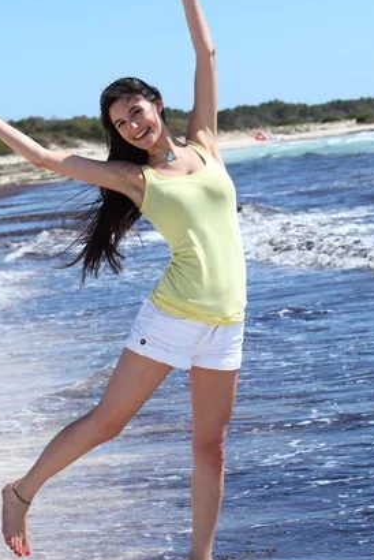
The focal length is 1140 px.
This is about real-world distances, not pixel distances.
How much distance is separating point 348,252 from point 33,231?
11.6 m

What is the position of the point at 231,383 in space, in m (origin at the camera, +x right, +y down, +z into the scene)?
(0.16, 0.36, 4.03)

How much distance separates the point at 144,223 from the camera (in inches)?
973

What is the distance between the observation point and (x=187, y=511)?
5017 mm

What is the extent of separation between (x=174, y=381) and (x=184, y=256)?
3937 millimetres

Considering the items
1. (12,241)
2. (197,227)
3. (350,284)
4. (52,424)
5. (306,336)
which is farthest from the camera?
(12,241)

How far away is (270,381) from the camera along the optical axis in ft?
24.4

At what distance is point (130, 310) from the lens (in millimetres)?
11443

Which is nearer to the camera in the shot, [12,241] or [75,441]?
[75,441]

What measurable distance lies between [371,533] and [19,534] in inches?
56.3

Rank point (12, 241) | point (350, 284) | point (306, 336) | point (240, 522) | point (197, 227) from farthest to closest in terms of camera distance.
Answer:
point (12, 241) > point (350, 284) > point (306, 336) > point (240, 522) > point (197, 227)

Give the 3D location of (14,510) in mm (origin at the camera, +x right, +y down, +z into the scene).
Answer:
(-625, 832, 4118)

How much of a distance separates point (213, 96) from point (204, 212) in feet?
1.97

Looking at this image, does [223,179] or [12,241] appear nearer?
[223,179]

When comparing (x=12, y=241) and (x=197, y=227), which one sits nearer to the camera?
(x=197, y=227)

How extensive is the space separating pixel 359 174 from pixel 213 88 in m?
30.1

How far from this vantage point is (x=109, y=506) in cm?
515

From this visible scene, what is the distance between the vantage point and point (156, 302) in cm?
395

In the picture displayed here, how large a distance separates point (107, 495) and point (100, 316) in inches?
235

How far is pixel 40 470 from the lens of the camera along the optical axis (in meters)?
4.08

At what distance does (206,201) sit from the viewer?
3.92 metres

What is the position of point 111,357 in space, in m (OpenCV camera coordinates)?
(-0.58, 0.59, 8.78)

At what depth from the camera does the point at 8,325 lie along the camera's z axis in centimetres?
1086
